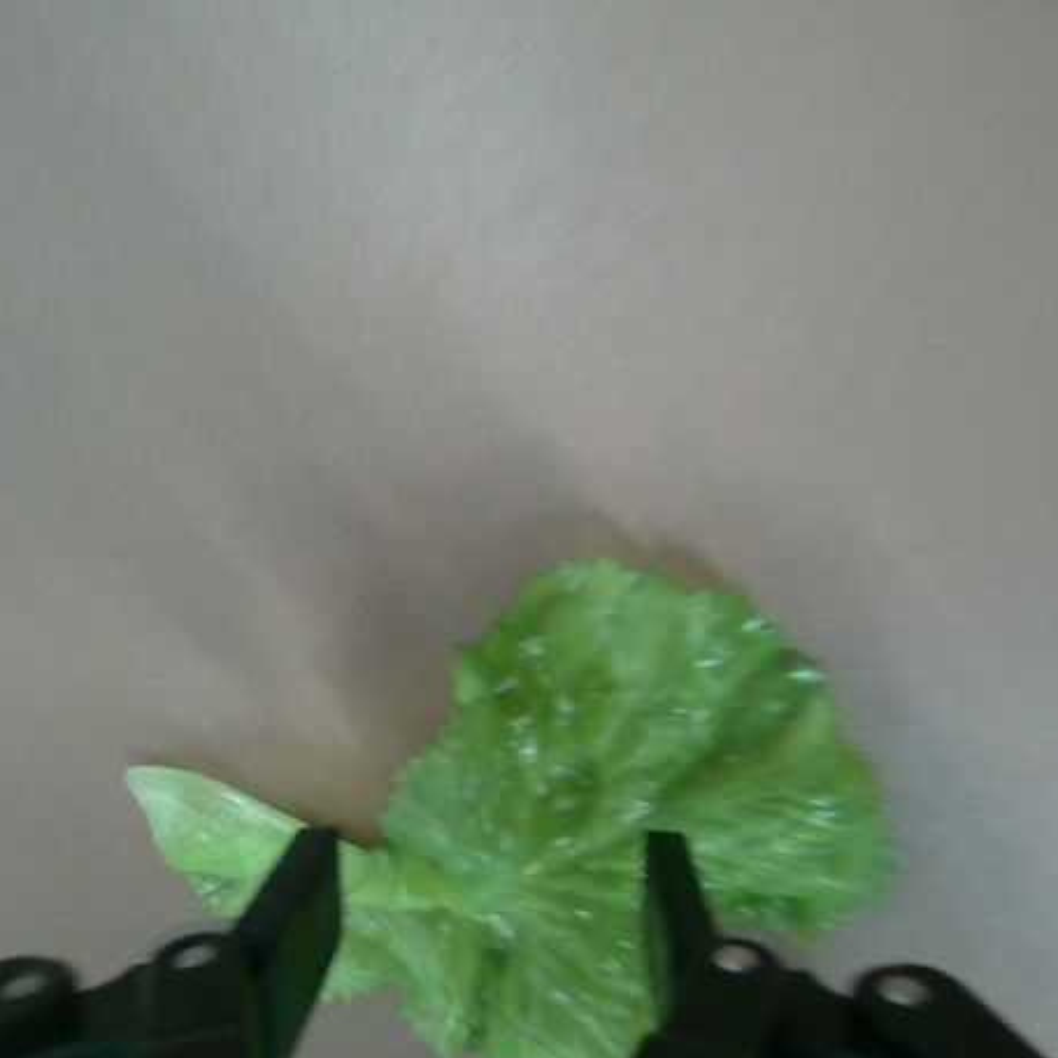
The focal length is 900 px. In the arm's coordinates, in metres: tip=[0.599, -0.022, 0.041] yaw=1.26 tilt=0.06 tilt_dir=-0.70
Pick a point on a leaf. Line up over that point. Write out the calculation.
Leaf: at (608, 770)
Going straight down, the gripper lands at: (501, 826)
Gap right in the image ≈ 0.024 m
Gap up in the image ≈ 0.013 m
Image right, in the arm's axes = (cos(yaw), sin(yaw)) = (cos(1.26), sin(1.26)) = (0.306, 0.952)
Image up, in the arm's axes = (-sin(yaw), cos(yaw)) = (-0.952, 0.306)
Move = gap right × image right + gap up × image up = 0.024 × (0.306, 0.952) + 0.013 × (-0.952, 0.306) = (-0.005, 0.027) m
New position = tip + move = (0.599, -0.022) + (-0.005, 0.027) = (0.594, 0.005) m
Length of the move = √((-0.005)² + 0.027²) = 0.027 m
Lined up to begin with (within 0.02 m)? 0.027 ≥ 0.02, so no
